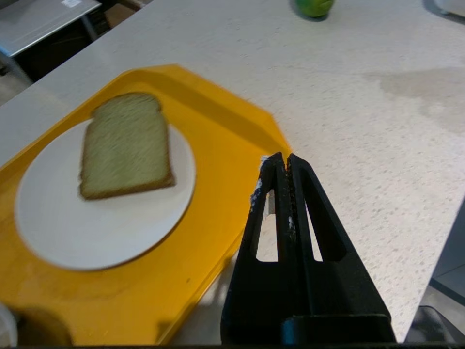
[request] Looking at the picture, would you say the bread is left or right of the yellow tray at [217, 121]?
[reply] Left
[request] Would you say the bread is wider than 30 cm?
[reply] No
